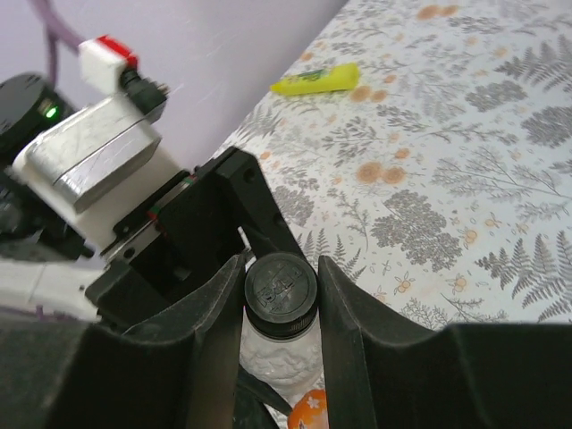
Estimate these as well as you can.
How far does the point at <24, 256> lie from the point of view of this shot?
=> About 25.9 cm.
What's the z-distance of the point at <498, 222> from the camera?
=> Approximately 40.1 cm.
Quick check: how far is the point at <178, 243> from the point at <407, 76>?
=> That's roughly 54.4 cm.
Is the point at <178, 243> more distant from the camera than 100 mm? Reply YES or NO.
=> YES
